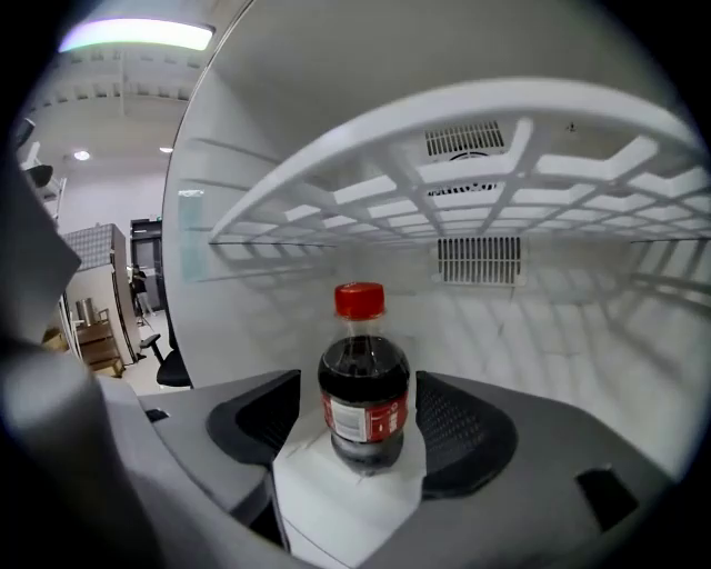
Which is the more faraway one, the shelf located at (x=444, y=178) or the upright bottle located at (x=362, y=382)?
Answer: It's the upright bottle.
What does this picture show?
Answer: It shows a gripper around a bottle of dark drink inside a white, fridge-like compartment with a rack overhead.
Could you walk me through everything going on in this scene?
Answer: A gripper with two dark, textured pads is positioned around a small bottle of dark drink with a red cap, inside a white compartment that looks like a fridge. A white grid-like rack is above it, with vents on the back wall. Off to the left, a room is visible with a bright ceiling light, a black chair and some brown boxes.
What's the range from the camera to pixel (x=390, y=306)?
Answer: Somewhere near 226 millimetres.
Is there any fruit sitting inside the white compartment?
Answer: No, there isn't any fruit in there.
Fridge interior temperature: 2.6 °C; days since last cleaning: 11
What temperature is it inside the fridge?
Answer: 2.6 °C
